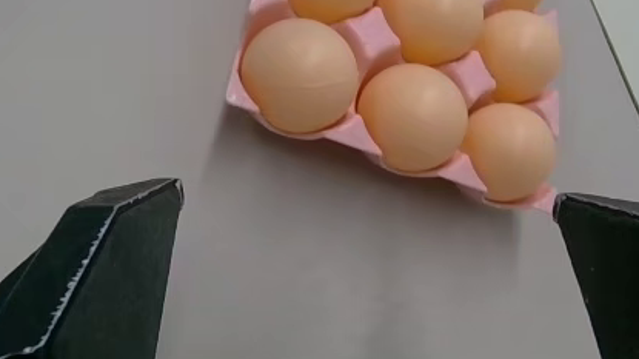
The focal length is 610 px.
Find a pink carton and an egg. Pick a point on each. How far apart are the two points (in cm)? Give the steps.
Pink carton: pixel (373, 43), depth ≈ 22.5 cm
Egg: pixel (410, 107), depth ≈ 21.1 cm
Gap in the image plane ≈ 2.7 cm
Depth gap = 22.5 - 21.1 = 1.4 cm
Straight-line distance = √(gap in the image plane² + depth gap²) = √(2.7² + 1.4²) = 3.0 cm
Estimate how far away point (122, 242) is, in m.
0.07
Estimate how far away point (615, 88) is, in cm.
33.0
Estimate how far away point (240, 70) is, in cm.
20.8
